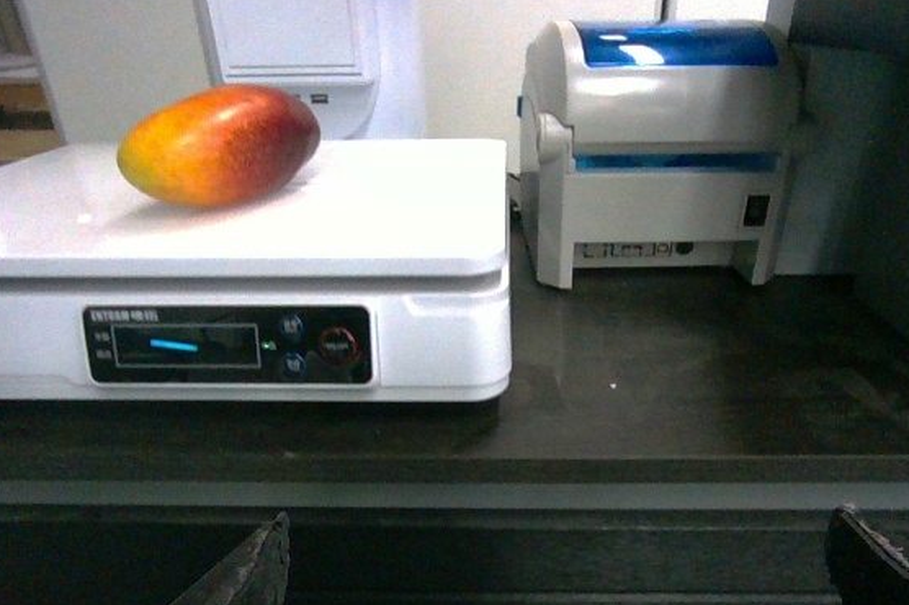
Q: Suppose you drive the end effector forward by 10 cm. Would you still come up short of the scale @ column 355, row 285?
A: Yes.
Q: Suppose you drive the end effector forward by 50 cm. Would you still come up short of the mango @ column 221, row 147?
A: No.
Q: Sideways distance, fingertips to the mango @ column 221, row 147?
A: Maybe 14.7 cm to the left.
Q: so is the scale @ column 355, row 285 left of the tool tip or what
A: Yes.
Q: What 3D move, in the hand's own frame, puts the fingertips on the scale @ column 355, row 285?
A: Go 7.3 cm to the left, 3.8 cm down and 20.4 cm forward.
